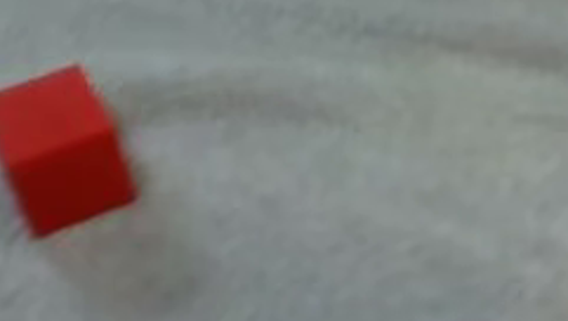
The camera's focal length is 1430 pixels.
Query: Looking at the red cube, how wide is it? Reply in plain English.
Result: The true width of the red cube is 4.0 centimeters.
